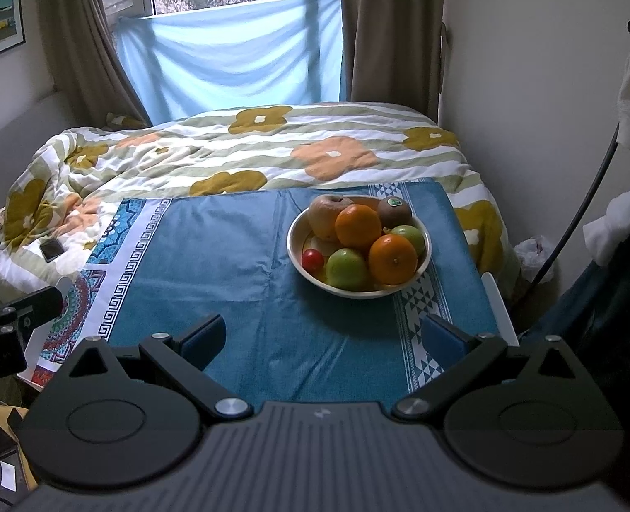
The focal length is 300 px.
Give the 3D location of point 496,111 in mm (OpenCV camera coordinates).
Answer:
(714, -561, 961)

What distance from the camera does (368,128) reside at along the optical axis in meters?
1.191

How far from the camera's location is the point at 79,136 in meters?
1.203

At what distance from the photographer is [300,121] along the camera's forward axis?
1.254m

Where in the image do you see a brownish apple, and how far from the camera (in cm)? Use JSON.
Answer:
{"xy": [323, 213], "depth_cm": 43.3}

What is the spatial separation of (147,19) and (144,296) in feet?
5.774

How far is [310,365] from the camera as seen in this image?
0.342 metres

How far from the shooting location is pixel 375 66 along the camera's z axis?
1.381m

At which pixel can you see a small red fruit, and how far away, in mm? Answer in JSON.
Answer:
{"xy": [313, 259], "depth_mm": 422}

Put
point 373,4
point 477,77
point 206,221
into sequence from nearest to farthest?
1. point 206,221
2. point 477,77
3. point 373,4

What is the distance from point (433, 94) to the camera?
1.411 metres

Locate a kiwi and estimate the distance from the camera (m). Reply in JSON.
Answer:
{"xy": [394, 211], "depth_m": 0.433}

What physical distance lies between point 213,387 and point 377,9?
5.460 feet

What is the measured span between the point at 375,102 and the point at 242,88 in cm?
77.7

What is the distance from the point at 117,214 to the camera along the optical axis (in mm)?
564

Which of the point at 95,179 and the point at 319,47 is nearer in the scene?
the point at 95,179

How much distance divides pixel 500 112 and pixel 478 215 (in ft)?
1.780

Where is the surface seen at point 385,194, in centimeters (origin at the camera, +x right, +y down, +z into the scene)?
(13.3, -11.7, 56.7)

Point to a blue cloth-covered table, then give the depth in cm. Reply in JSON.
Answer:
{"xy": [242, 279], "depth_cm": 43.7}

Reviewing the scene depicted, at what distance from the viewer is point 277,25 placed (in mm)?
1343

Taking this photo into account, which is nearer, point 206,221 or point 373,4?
point 206,221
